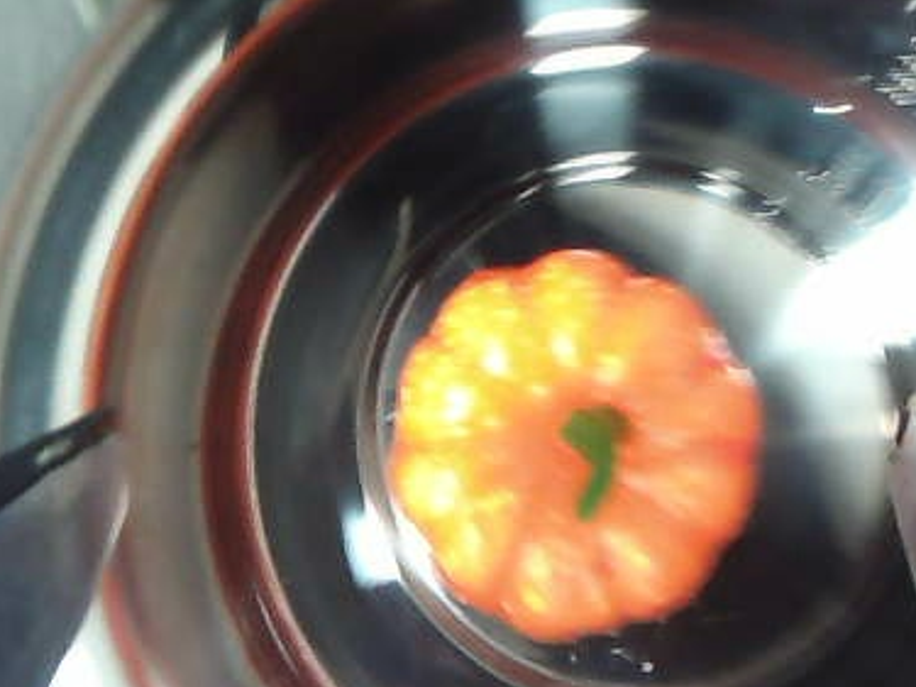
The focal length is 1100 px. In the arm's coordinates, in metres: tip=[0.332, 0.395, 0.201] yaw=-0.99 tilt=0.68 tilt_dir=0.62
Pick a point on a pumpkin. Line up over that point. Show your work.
Pumpkin: at (580, 443)
Spot straight below the gripper: (519, 486)
Gap right in the image ≈ 0.011 m
Gap up in the image ≈ 0.007 m
Image right, in the arm's axes = (cos(yaw), sin(yaw)) = (cos(-0.99), sin(-0.99)) = (0.549, -0.836)
Image up, in the arm's axes = (-sin(yaw), cos(yaw)) = (0.836, 0.549)
Move = gap right × image right + gap up × image up = 0.011 × (0.549, -0.836) + 0.007 × (0.836, 0.549) = (0.012, -0.005) m
Target = tip + move = (0.332, 0.395) + (0.012, -0.005) = (0.344, 0.390) m
Length of the move = √(0.012² + (-0.005)²) = 0.013 m
Lined up already (within 0.02 m)? 0.013 < 0.02, so yes
